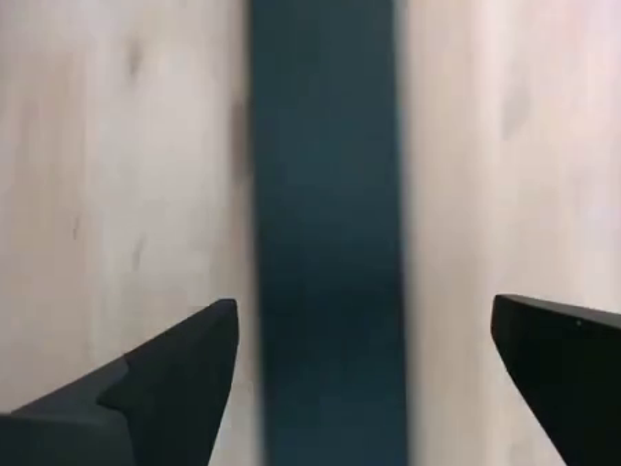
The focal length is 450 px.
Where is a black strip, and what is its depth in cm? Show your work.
Pixel: (324, 61)
Endpoints: (256, 236), (399, 232)
Size in pixels = √((399 − 256)² + (236 − 232)²) = 143 px
True size ≈ 4.8 cm
Depth = focal length × true size / size in pixels = 450 × 4.8 / 143 = 15.1 cm
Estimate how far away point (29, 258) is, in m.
0.133
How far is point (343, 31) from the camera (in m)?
0.150
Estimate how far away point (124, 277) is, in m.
0.137
